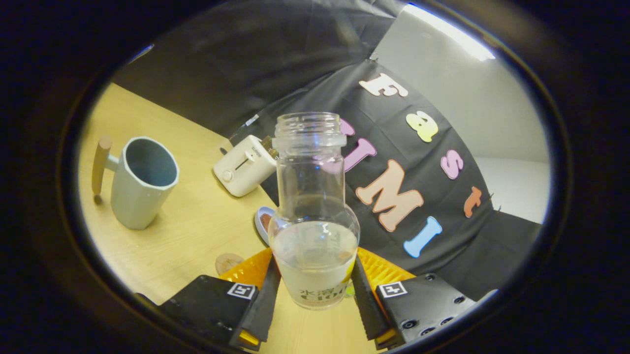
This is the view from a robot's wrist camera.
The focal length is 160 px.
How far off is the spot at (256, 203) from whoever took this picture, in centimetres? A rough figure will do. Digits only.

57

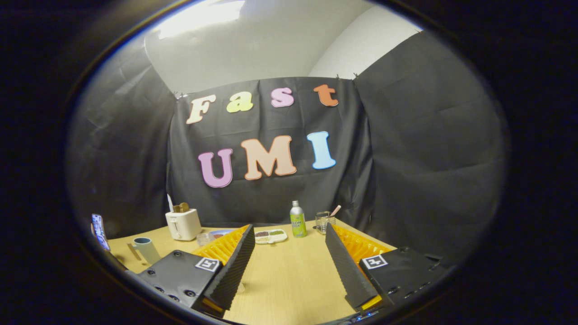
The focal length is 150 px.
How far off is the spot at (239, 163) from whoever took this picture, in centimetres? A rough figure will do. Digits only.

105

